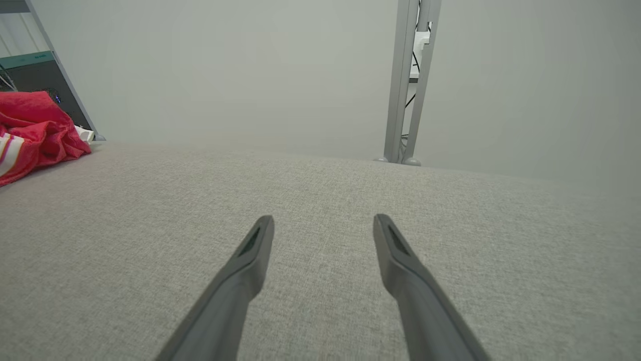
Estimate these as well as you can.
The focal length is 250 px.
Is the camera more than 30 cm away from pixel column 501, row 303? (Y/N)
N
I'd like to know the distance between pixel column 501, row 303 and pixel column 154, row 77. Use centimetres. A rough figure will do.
I get 85 cm.
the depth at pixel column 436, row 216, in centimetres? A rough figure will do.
It's about 20 cm away.
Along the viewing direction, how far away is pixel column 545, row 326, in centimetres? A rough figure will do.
12 cm from the camera.
